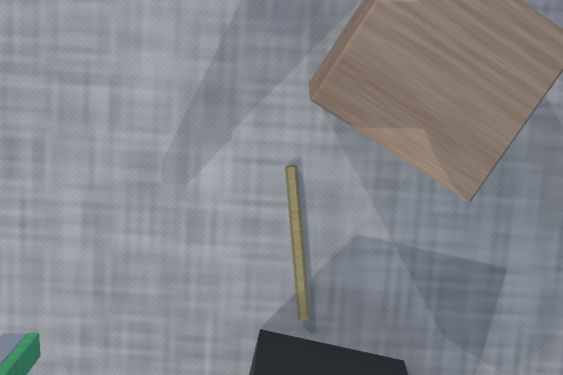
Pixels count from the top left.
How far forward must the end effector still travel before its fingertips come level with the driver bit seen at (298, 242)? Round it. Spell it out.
Four centimetres.

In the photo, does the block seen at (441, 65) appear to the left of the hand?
No.

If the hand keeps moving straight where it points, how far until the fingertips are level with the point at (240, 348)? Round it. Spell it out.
Four centimetres.

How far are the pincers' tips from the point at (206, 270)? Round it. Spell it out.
Five centimetres.

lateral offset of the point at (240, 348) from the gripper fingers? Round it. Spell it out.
Left: two centimetres.

